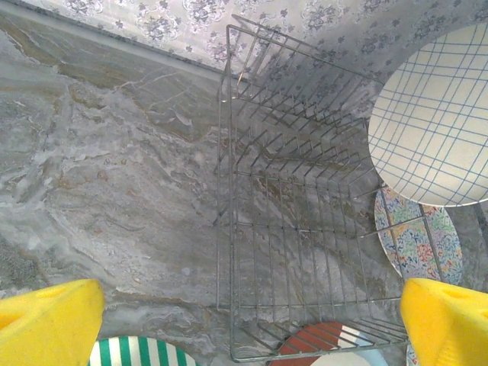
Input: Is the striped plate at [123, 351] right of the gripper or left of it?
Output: Left
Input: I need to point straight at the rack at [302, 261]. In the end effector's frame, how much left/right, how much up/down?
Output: Right 0.082 m, then down 0.246 m
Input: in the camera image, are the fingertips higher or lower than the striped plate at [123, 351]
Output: Higher
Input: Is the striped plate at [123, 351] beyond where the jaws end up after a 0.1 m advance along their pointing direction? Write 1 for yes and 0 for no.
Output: 1
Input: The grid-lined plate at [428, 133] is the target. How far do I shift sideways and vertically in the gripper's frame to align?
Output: Right 0.257 m, then down 0.048 m
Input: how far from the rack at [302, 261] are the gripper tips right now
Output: About 0.404 m
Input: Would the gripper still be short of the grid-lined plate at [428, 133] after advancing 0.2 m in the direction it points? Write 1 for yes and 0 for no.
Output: 1
